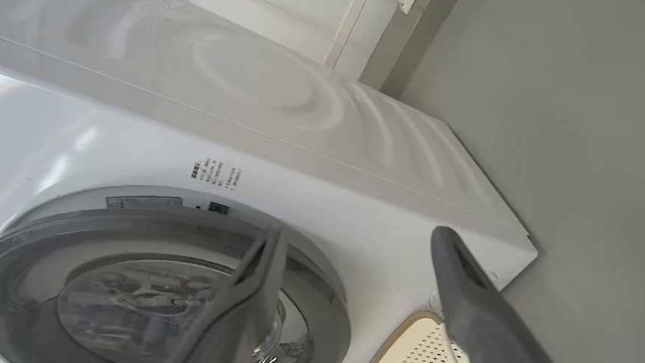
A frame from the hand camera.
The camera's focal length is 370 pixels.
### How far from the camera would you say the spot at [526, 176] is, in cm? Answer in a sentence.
The estimated depth of the spot at [526, 176] from the camera is 60.2 cm.

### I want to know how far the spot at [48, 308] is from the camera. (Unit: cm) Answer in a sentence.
The range from the camera to the spot at [48, 308] is 48.6 cm.

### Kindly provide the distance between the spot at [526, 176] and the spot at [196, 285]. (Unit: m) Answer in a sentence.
distance from the spot at [526, 176] to the spot at [196, 285] is roughly 0.540 m

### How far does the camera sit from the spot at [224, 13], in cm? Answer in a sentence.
The camera sees the spot at [224, 13] at a depth of 115.3 cm.

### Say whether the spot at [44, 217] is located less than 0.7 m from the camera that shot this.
Yep.

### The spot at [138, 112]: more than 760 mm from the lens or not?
Nope.

